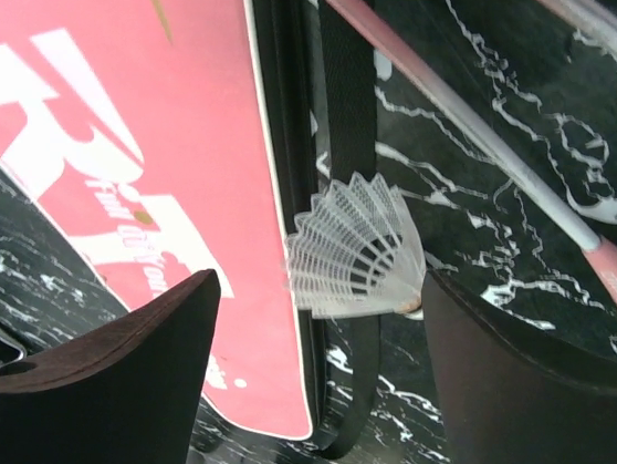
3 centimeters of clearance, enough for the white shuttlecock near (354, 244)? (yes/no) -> No
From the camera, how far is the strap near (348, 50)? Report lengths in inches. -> 6.7 inches
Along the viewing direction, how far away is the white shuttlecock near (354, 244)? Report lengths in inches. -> 8.4 inches
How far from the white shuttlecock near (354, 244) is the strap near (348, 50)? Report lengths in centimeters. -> 8.4 centimeters
